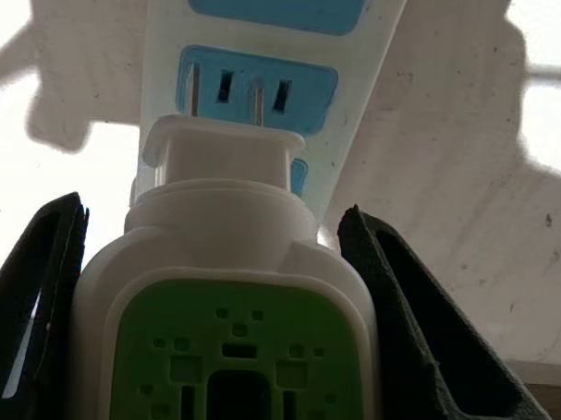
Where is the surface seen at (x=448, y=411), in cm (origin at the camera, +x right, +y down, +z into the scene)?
(2.0, 2.5, 7.8)

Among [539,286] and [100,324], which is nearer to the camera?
[100,324]

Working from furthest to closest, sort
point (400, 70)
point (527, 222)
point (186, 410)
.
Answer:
1. point (527, 222)
2. point (400, 70)
3. point (186, 410)

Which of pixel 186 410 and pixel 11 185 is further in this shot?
pixel 11 185

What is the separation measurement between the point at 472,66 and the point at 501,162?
0.112ft

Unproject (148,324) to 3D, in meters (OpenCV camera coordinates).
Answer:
(-0.018, 0.015, 0.077)

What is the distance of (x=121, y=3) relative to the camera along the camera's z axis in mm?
156

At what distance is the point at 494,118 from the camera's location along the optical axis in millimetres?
185

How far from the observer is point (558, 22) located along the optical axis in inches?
6.58

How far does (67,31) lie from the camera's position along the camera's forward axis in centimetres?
16.1

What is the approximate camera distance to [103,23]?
0.16 meters

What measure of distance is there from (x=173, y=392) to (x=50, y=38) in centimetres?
12.5

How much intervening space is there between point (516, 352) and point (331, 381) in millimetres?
191

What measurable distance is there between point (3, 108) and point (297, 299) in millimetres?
137

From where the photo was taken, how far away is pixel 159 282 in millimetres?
80

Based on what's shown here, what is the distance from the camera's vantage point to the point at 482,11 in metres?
0.17

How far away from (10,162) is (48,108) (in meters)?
0.03

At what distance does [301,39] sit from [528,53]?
6.4cm

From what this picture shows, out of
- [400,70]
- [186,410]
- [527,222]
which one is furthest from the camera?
[527,222]

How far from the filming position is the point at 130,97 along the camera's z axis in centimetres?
17.4

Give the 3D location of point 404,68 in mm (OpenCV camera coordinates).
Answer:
(32, -39, 175)

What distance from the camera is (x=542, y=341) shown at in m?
0.24

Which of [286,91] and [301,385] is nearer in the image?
[301,385]
